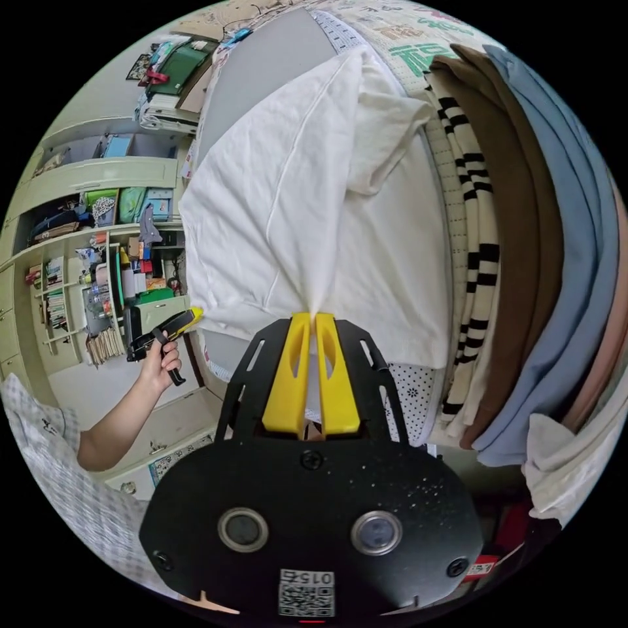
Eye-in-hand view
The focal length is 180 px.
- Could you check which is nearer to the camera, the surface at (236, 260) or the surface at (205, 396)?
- the surface at (236, 260)
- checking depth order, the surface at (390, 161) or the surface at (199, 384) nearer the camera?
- the surface at (390, 161)
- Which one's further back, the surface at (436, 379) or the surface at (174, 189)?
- the surface at (174, 189)
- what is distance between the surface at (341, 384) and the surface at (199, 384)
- 3.116 meters
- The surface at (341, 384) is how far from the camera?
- 0.073 meters
